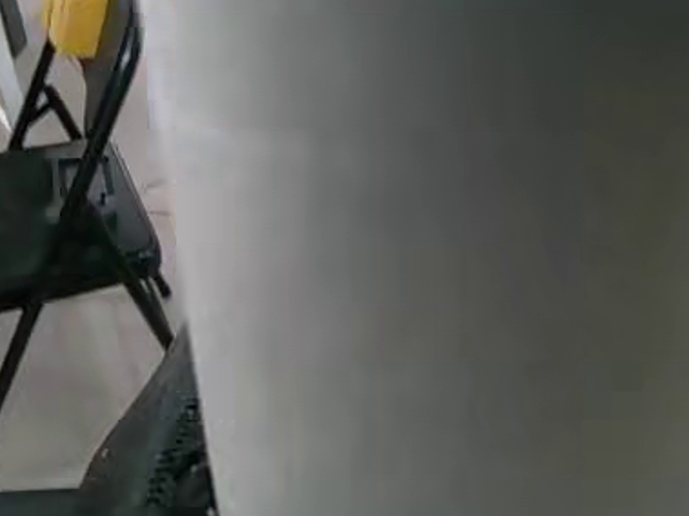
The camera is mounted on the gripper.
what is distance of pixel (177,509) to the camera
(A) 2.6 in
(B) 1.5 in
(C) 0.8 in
(A)
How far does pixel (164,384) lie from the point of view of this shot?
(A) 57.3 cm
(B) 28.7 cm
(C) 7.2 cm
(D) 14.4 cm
(C)
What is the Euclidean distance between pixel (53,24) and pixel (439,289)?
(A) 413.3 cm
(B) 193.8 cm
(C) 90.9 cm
(C)
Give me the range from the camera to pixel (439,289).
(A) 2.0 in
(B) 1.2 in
(A)
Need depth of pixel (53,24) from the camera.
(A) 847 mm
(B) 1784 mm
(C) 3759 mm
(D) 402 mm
(A)
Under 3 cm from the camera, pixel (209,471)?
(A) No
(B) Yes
(A)
